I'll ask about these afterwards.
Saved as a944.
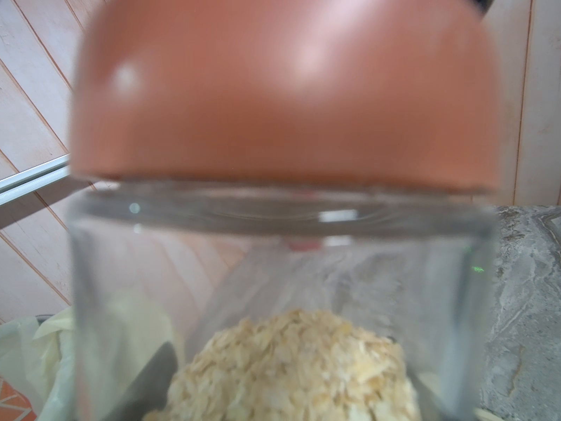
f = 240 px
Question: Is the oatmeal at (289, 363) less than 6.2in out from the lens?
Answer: yep

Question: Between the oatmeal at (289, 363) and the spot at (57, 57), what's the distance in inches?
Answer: 23.4

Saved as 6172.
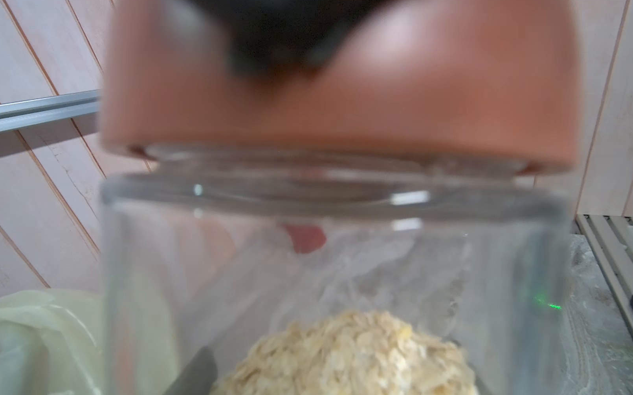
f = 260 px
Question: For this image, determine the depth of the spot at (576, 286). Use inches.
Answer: 15.0

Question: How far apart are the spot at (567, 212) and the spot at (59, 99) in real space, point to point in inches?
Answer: 35.3

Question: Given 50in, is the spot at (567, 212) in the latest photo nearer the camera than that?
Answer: yep

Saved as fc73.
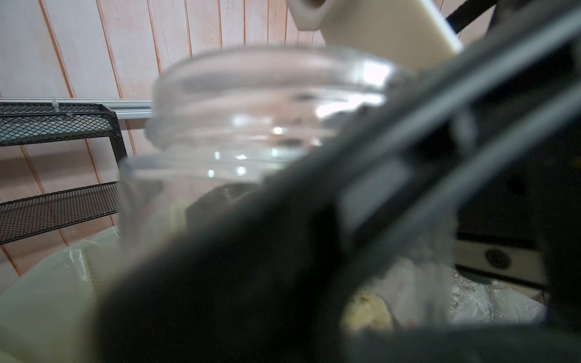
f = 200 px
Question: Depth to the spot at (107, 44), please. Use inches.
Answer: 13.4

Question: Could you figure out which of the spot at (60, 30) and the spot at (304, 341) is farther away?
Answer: spot at (60, 30)

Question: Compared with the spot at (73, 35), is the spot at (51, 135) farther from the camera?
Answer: nope

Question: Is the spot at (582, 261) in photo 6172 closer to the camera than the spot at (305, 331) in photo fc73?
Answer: nope

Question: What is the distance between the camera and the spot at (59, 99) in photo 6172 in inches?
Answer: 16.1

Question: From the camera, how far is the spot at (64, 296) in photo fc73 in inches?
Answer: 6.8

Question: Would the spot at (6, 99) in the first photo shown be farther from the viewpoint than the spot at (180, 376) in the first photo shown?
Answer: yep

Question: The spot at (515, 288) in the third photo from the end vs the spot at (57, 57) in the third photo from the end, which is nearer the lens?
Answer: spot at (515, 288) in the third photo from the end

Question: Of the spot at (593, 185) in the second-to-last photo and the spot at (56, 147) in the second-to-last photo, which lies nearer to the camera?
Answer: spot at (56, 147) in the second-to-last photo

